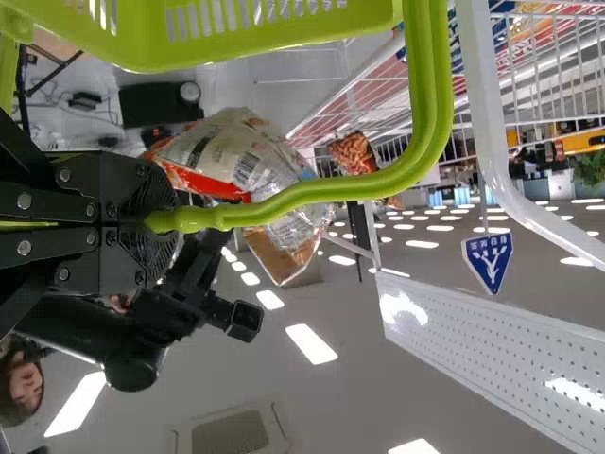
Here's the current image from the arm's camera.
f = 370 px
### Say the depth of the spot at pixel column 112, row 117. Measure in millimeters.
approximately 3321 mm

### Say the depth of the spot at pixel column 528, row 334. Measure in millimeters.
approximately 550 mm

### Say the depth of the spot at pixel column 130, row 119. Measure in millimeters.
approximately 2765 mm

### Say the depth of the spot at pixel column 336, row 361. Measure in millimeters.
approximately 3823 mm

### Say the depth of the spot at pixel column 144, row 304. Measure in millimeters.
approximately 512 mm

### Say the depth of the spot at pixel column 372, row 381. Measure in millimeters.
approximately 3361 mm

